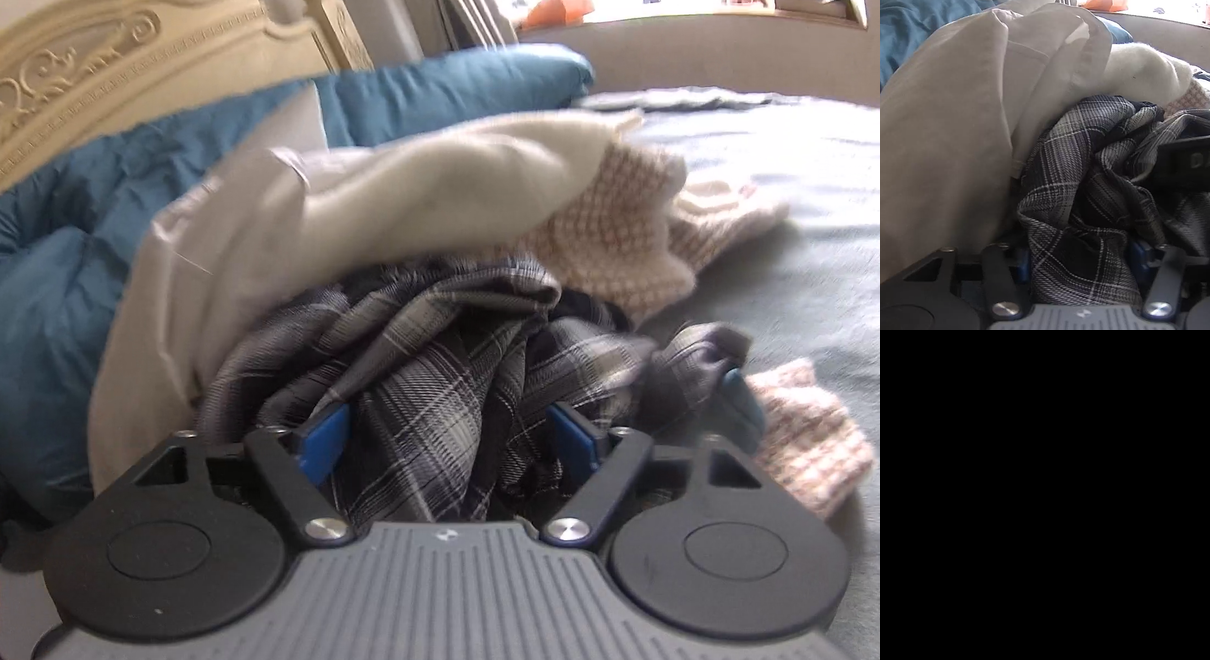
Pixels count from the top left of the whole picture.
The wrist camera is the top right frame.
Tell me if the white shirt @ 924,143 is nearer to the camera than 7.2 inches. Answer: Yes.
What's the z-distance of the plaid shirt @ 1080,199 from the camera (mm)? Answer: Around 136 millimetres.
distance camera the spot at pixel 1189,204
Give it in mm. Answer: 127 millimetres from the camera.
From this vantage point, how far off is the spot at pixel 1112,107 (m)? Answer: Around 0.166 metres.
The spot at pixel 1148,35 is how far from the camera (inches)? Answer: Maybe 52.2 inches.
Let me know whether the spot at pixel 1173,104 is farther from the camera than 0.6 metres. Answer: No.
